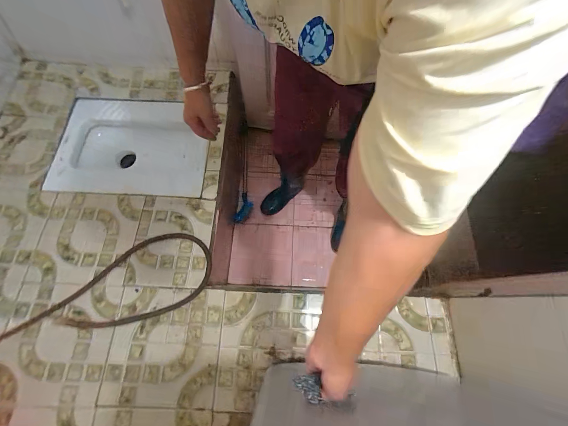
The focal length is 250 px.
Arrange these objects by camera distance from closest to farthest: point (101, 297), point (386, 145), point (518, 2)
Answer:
point (518, 2), point (386, 145), point (101, 297)

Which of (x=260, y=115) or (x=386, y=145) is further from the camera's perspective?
(x=260, y=115)

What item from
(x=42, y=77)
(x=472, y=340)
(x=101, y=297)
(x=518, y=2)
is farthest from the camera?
(x=42, y=77)

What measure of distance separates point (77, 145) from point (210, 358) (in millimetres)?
903

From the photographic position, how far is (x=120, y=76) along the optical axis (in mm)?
1036

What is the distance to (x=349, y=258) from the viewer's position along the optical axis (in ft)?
0.880

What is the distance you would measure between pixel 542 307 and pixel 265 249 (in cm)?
79.6

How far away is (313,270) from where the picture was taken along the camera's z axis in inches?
39.03

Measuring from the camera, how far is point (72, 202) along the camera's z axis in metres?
0.904

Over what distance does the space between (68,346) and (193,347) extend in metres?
0.353

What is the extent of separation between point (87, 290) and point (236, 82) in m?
0.909

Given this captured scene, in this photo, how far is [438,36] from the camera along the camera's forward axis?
4.78 inches

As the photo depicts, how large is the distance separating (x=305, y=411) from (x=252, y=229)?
627mm

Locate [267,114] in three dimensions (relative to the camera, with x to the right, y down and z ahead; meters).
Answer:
(-0.075, -0.440, 1.135)

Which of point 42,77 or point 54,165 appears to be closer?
point 54,165

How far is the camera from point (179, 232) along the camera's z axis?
0.840 m

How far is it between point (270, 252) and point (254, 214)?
17.8 cm

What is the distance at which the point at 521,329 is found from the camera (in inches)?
22.77

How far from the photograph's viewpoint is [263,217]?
1.081 metres

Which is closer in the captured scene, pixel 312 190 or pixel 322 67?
pixel 322 67

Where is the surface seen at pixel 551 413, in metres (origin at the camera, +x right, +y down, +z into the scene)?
(0.527, 0.396, 0.500)

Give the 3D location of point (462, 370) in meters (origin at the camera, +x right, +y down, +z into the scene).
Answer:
(0.465, 0.410, 0.661)

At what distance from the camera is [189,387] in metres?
0.683
